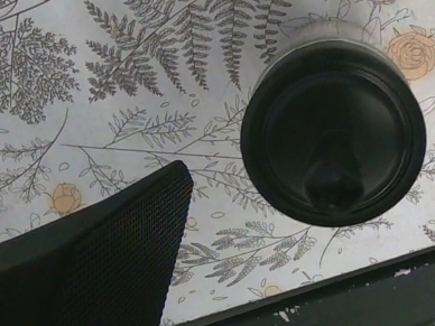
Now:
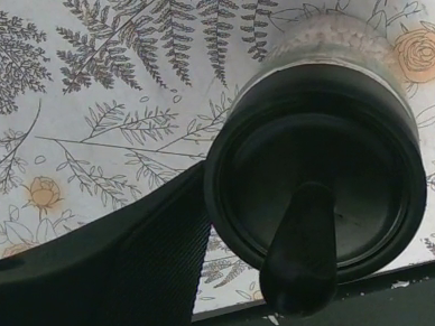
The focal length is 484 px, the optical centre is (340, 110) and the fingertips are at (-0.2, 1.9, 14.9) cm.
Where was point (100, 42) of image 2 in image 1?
[126, 53]
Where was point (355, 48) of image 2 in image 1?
[357, 40]
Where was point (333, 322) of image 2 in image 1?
[340, 315]
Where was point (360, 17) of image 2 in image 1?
[358, 23]
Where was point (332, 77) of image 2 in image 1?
[342, 47]
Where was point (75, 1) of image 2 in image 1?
[105, 17]
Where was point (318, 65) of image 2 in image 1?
[329, 41]
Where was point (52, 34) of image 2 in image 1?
[82, 47]
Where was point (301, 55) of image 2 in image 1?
[311, 39]
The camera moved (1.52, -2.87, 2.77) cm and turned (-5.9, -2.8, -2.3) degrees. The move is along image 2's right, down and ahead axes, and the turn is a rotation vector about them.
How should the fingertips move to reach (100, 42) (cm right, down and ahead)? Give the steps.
In image 1: (126, 53)
Lens distortion: small
Corrected for the turn = (126, 53) rotated by (5.9, 2.8, 2.3) degrees = (154, -5)
Disparity in x = 154 − 100 = 54 px
Pixels from centre = 154 − 340 = -186 px
Depth = (focal length × move right − pixels from centre × move ahead) ÷ disparity = (484 × 1.52 − (-186) × 2.77) ÷ 54 = (735.68 − (-515.22)) ÷ 54 = 1250.9 ÷ 54 = 23.2 cm
Right of the camera ≈ -11.7 cm
Down from the camera ≈ -3.3 cm
From the fingertips = (right, down, depth) − fingertips = (-11.7, -3.3, 23.2) − (-0.2, 1.9, 14.9) = (-11.5, -5.2, 8.3) cm
Between the fingers? no
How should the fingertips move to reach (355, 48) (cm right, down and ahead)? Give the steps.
In image 1: (357, 40)
Lens distortion: small
Corrected for the turn = (357, 40) rotated by (5.9, 2.8, 2.3) degrees = (385, -11)
Disparity in y = -11 − 48 = -59 px
Pixels from centre = -11 − 110 = -121 px
Depth = (focal length × move down − pixels from centre × move ahead) ÷ disparity = (484 × (-2.87) − (-121) × 2.77) ÷ (-59) = (-1389.08 − (-335.17)) ÷ (-59) = -1053.91 ÷ (-59) = 17.9 cm
Right of the camera = (x − centre x) × depth ÷ focal length = (355 − 340) × 17.9 ÷ 484 = 0.6 cm
Down from the camera = (y − centre y) × depth ÷ focal length = (48 − 110) × 17.9 ÷ 484 = -2.3 cm
From the fingertips = (right, down, depth) − fingertips = (0.6, -2.3, 17.9) − (-0.2, 1.9, 14.9) = (0.8, -4.2, 3.0) cm
Between the fingers? no
